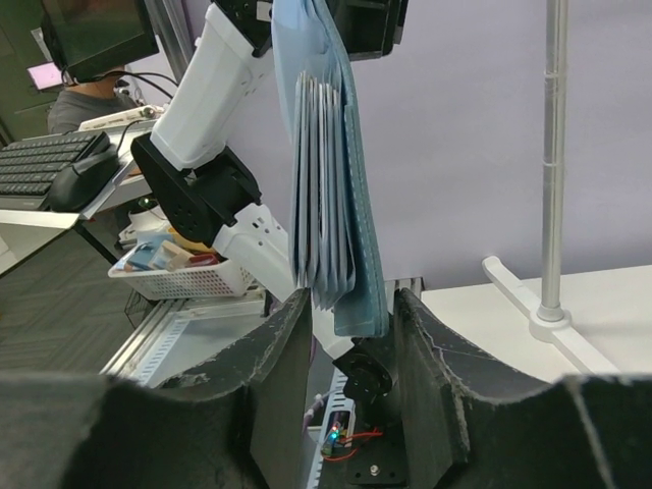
I'd like the distance from the camera to pixel (202, 201). Report lengths in metres. No need to be exact. Just the number.
Answer: 0.47
distance from camera to pixel (168, 285)? Report lengths in metres. No need to be exact. Just the number.
Answer: 0.95
distance from camera to pixel (9, 299)? Report lengths in metres. No need to be exact. Just the number.
Answer: 3.38
